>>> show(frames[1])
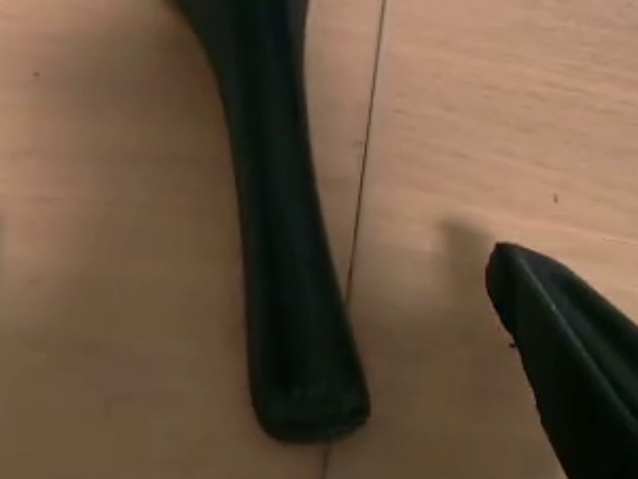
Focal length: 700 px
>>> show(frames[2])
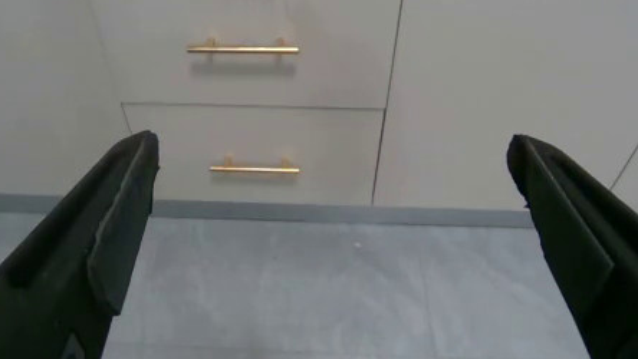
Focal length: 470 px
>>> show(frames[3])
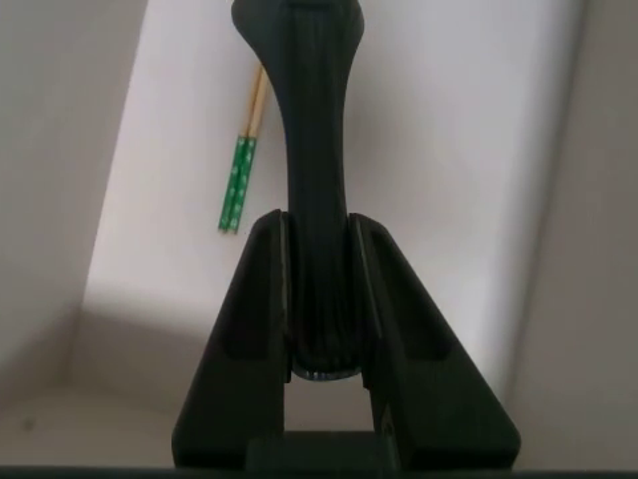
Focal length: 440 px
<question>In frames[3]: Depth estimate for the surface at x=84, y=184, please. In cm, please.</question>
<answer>approximately 30.5 cm</answer>
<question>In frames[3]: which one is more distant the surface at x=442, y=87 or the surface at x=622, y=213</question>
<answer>the surface at x=442, y=87</answer>
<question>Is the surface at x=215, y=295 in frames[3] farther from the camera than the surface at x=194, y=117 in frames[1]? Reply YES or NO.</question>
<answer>YES</answer>
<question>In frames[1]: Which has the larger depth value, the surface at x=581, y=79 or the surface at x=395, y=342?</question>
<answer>the surface at x=581, y=79</answer>
